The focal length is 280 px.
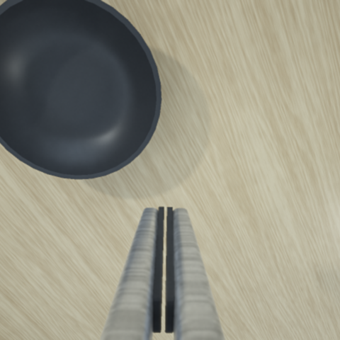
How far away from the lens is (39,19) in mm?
157

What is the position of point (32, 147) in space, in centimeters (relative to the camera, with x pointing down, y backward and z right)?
(-1.5, -18.2, -8.7)

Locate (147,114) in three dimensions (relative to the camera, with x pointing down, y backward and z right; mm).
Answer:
(-34, -175, -14)

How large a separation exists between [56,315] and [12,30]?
240 mm

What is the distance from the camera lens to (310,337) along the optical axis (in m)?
0.294

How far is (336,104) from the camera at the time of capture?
0.645 feet

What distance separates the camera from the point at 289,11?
0.565 ft

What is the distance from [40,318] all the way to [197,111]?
0.238 meters

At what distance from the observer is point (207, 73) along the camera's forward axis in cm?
18.5

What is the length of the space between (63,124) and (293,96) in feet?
0.515

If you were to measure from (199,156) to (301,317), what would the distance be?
0.673ft

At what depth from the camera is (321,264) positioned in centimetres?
25.5

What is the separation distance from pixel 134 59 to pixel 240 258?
0.184m

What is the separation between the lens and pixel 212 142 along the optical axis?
8.03 inches

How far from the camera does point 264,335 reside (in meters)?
0.290

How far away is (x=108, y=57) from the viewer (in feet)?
0.572

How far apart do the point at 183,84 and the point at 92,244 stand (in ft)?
0.480

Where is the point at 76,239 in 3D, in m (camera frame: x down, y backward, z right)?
(0.056, -0.233, -0.076)
